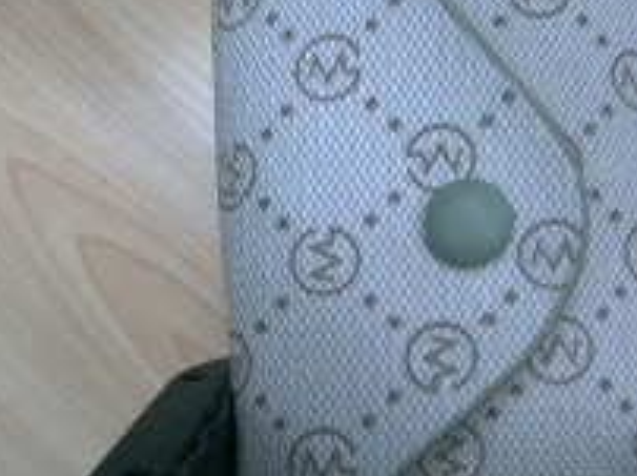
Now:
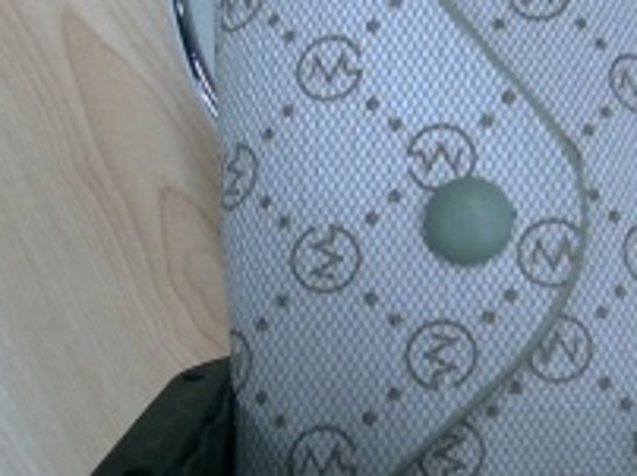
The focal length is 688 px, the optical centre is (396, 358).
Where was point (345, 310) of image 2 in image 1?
moved
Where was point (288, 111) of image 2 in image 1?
moved
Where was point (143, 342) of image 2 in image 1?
out of view
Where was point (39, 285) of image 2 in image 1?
out of view
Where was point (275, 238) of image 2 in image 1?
moved
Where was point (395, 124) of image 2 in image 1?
moved
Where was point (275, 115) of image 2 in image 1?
moved
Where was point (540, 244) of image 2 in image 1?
moved
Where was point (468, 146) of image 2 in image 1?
moved
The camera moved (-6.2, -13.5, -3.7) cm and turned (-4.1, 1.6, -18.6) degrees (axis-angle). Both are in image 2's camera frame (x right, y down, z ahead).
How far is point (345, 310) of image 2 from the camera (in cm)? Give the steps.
In image 1: it moved, so can't triangulate
Estimated depth ≈ 8.0 cm
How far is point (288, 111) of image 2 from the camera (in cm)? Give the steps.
In image 1: it moved, so can't triangulate
Estimated depth ≈ 8.1 cm
